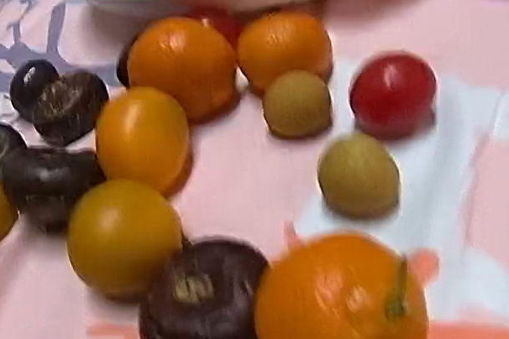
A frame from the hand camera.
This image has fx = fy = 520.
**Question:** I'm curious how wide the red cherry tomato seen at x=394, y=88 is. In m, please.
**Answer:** About 0.030 metres across.

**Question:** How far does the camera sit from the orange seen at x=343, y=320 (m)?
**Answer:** Looks like 0.106 metres.

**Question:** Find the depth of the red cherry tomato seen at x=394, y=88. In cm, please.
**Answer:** I'd say 17.1 centimetres.

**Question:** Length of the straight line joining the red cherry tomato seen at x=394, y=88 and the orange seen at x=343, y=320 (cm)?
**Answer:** It comes to 9.6 centimetres.

